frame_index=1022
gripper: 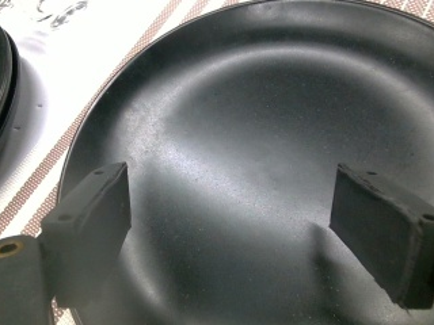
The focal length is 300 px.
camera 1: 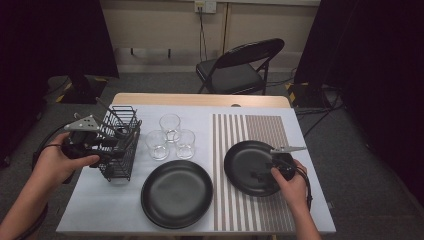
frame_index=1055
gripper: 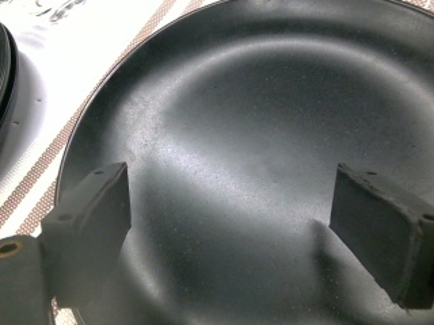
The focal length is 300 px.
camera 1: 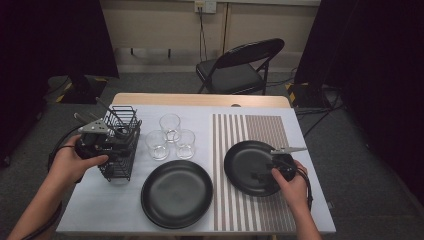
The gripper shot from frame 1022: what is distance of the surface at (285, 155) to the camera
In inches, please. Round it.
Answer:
approximately 6 inches
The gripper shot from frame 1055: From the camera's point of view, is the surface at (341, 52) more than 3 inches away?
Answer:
yes
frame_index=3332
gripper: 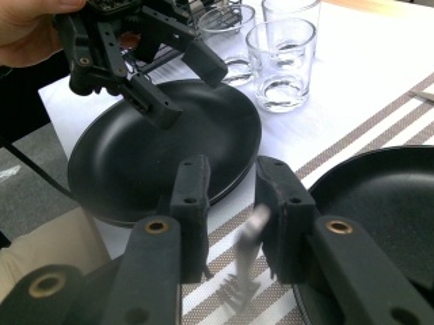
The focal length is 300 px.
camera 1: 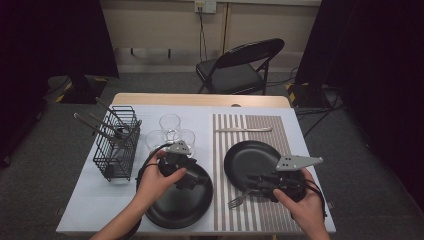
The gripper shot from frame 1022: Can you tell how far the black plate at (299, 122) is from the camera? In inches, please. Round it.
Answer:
approximately 6 inches
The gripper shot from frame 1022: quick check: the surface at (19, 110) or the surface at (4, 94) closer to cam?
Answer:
the surface at (4, 94)
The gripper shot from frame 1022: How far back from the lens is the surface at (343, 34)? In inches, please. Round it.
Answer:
approximately 6 inches
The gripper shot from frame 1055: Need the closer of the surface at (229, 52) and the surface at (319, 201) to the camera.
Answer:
the surface at (319, 201)
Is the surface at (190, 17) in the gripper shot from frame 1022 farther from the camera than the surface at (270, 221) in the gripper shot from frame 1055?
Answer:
yes
